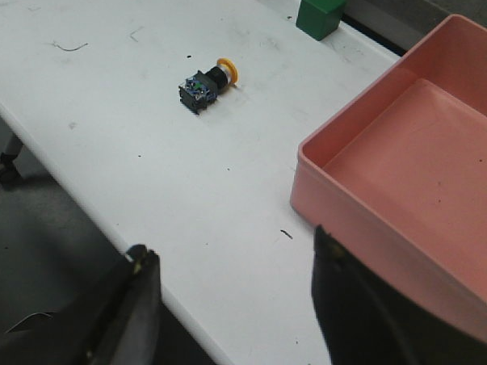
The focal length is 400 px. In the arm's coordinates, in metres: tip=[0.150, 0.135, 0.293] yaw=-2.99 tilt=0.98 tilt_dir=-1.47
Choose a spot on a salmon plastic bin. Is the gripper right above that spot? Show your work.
Salmon plastic bin: pixel (391, 175)
Where the gripper would land: below the picture
Error right in the picture ≈ 0.212 m
Error up in the picture ≈ 0.224 m
Picture right, in the arm's axes = (cos(yaw), sin(yaw)) = (cos(-2.99), sin(-2.99)) = (-0.989, -0.151)
Picture up, in the arm's axes = (-sin(yaw), cos(yaw)) = (0.151, -0.989)
Move = error right × picture right + error up × picture up = 0.212 × (-0.989, -0.151) + 0.224 × (0.151, -0.989) = (-0.176, -0.254) m
Goal = tip + move = (0.150, 0.135) + (-0.176, -0.254) = (-0.026, -0.119) m
Length of the move = √((-0.176)² + (-0.254)²) = 0.309 m
Lined up (within 0.02 m)? 0.309 ≥ 0.02, so no
